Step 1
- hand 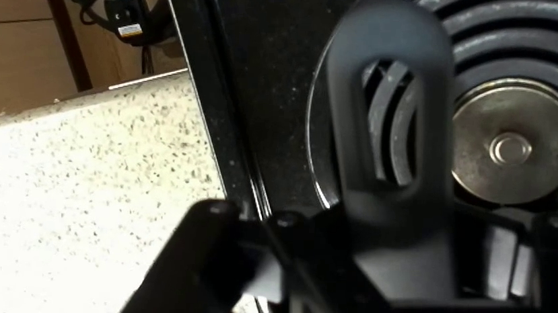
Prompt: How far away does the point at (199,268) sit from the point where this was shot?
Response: Roughly 105 mm

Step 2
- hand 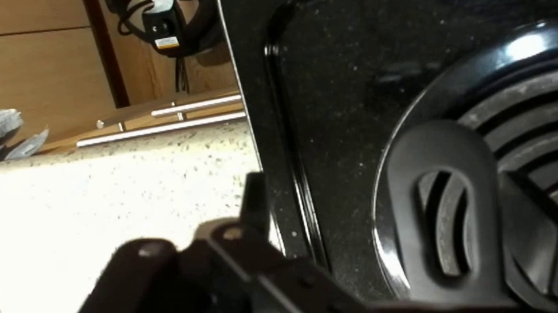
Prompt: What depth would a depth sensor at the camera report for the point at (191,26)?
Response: Roughly 932 mm

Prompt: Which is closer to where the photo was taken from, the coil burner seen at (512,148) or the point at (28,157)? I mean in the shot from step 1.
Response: The coil burner seen at (512,148)

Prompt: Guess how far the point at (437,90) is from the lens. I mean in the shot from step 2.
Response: Roughly 207 mm

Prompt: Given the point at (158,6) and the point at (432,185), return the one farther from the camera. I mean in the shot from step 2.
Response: The point at (158,6)

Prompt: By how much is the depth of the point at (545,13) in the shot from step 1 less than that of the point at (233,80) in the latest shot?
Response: 994 mm

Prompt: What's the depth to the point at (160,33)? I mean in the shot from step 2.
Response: Roughly 940 mm

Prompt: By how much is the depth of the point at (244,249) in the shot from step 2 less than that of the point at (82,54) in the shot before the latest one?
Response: 1135 mm

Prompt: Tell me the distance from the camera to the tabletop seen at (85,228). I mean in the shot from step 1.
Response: Roughly 381 mm

